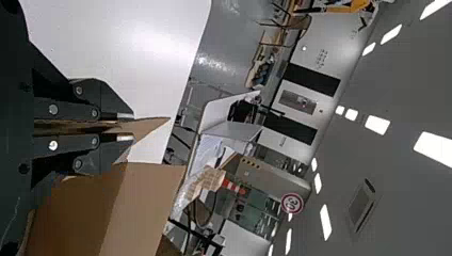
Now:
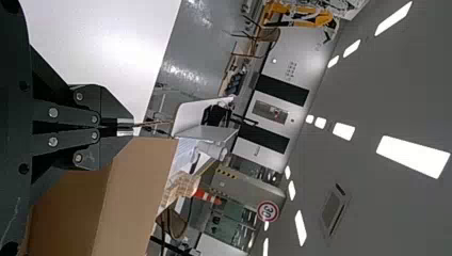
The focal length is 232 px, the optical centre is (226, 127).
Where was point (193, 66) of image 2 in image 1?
[221, 57]
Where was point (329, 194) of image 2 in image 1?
[358, 189]
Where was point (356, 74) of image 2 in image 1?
[395, 62]
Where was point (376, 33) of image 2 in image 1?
[422, 17]
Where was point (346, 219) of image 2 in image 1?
[376, 217]
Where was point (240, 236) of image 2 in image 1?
[263, 224]
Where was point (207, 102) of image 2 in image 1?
[233, 98]
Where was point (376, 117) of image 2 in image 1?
[416, 111]
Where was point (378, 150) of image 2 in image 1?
[416, 148]
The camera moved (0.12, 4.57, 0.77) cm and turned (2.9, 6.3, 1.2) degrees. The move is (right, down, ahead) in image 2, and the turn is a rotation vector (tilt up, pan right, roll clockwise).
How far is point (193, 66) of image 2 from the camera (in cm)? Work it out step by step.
In image 1: (221, 57)
Lens distortion: small
Without the rotation = (221, 57) rotated by (-2.9, -6.3, -1.2) degrees = (194, 69)
Shift in y = 69 - 66 = 3 px, too small to triangulate
Depth ~ 297.0 cm
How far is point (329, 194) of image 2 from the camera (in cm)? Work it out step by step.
In image 1: (358, 189)
Lens distortion: small
Without the rotation = (358, 189) rotated by (-2.9, -6.3, -1.2) degrees = (329, 196)
Shift in y = 196 - 194 = 2 px, too small to triangulate
Depth ~ 431.8 cm
